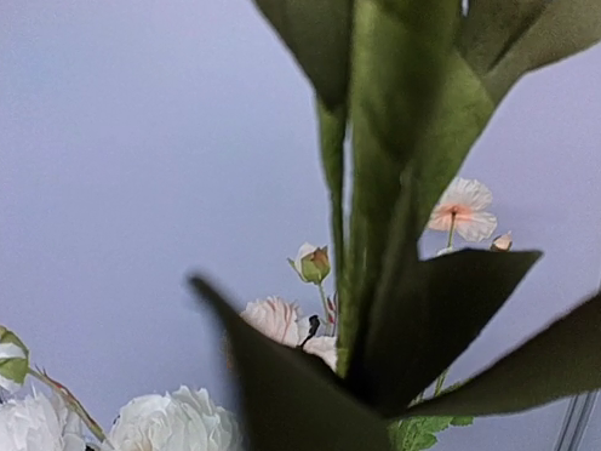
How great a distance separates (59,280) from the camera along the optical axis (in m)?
0.65

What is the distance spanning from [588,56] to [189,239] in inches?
24.32

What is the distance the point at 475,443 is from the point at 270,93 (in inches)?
24.66

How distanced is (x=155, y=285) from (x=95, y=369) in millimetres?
240

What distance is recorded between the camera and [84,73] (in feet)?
1.85

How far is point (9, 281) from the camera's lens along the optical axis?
67.1cm

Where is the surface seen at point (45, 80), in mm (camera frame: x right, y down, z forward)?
(-431, -243, 577)

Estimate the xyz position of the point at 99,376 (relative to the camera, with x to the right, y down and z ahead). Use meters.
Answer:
(-0.378, 0.274, 0.673)

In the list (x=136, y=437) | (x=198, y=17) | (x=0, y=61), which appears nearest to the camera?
(x=136, y=437)

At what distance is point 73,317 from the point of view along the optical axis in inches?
25.83

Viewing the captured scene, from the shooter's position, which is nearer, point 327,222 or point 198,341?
point 327,222

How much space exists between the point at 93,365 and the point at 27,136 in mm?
424

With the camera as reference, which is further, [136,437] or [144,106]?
[144,106]

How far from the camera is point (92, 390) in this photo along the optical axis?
2.252ft

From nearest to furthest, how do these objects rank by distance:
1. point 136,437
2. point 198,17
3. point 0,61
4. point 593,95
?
point 136,437, point 593,95, point 198,17, point 0,61

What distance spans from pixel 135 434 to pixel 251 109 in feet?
1.47

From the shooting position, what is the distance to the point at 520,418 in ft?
1.81

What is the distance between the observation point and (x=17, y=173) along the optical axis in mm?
620

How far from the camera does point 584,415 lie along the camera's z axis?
500 mm

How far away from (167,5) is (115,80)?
0.443ft

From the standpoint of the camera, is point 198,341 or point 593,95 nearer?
point 593,95

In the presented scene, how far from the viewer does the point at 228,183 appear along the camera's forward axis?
0.56 metres

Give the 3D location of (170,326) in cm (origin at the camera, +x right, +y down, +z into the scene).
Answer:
(-20.8, 15.8, 62.2)
